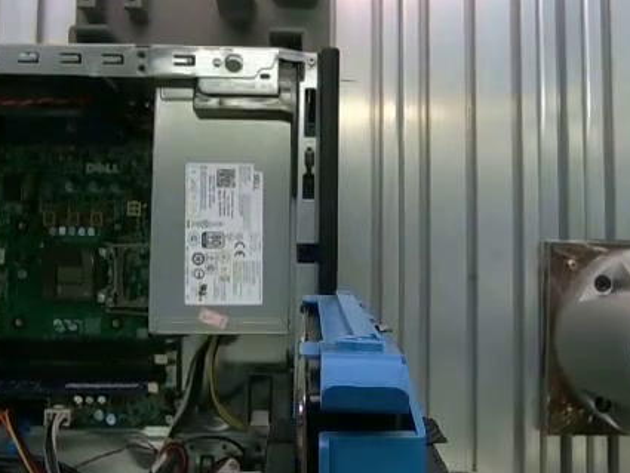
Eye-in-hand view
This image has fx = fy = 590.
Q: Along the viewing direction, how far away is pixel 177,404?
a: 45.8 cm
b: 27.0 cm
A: a
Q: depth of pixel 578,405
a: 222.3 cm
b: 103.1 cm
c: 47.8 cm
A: c
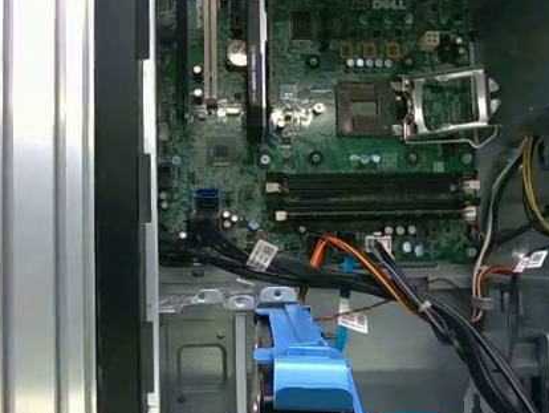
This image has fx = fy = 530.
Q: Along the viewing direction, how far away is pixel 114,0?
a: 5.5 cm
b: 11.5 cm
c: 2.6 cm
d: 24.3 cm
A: d
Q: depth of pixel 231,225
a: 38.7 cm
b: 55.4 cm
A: a
